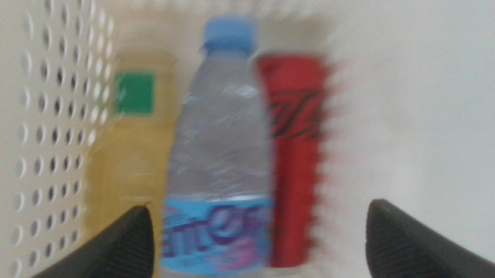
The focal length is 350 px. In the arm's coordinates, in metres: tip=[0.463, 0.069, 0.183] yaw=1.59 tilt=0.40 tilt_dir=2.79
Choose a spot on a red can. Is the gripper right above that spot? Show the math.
Red can: at (294, 154)
Going straight down, the gripper lands at: (236, 197)
Error right in the picture ~ 0.045 m
Error up in the picture ~ 0.020 m
Picture right, in the arm's axes = (cos(yaw), sin(yaw)) = (cos(1.59), sin(1.59)) = (-0.019, 1.000)
Picture up, in the arm's axes = (-sin(yaw), cos(yaw)) = (-1.000, -0.019)
Move = error right * picture right + error up * picture up = 0.045 * (-0.019, 1.000) + 0.020 * (-1.000, -0.019) = (-0.021, 0.045) m
Target = tip + move = (0.463, 0.069) + (-0.021, 0.045) = (0.442, 0.114) m
Length of the move = sqrt((-0.021)**2 + 0.045**2) = 0.050 m
Lined up (within 0.02 m)? 0.050 >= 0.02, so no
